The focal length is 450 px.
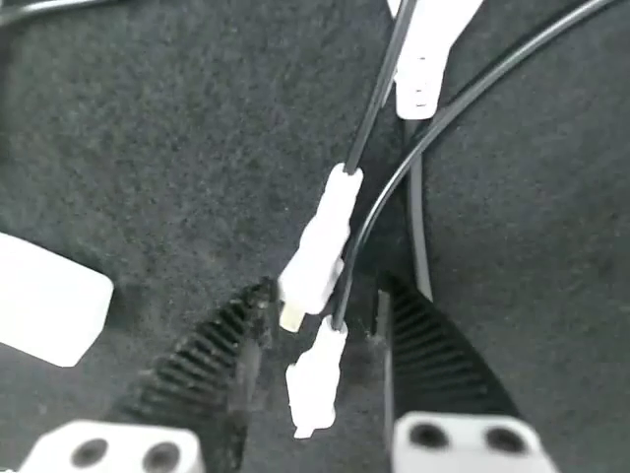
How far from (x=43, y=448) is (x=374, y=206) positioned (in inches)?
3.54

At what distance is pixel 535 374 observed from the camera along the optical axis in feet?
0.518

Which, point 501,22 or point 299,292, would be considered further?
point 299,292

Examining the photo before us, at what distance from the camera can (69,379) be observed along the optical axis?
184 millimetres

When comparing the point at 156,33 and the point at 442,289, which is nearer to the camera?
the point at 156,33

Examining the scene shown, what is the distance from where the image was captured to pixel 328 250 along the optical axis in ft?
0.401

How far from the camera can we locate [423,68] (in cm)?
10.1

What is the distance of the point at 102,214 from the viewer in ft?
0.448

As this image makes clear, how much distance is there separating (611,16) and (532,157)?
34 millimetres

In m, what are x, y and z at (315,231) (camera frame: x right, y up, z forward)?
(0.002, 0.000, 0.123)

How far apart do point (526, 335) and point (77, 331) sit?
0.150m

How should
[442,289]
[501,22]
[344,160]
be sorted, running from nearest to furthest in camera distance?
[501,22]
[344,160]
[442,289]

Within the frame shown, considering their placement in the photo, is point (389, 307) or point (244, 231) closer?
point (389, 307)

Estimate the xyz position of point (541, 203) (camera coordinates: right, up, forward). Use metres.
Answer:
(0.062, 0.007, 0.121)

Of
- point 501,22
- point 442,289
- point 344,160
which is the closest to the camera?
point 501,22

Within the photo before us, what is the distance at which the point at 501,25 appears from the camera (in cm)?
9.8

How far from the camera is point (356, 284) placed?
0.143 m

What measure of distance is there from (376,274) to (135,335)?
0.092 m

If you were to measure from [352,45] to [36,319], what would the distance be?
0.132m

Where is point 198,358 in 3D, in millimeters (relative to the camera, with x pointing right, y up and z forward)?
(-24, -28, 98)

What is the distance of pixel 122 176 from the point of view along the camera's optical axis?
0.422 ft

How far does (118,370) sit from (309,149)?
0.123 m

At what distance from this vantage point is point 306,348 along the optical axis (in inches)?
6.33
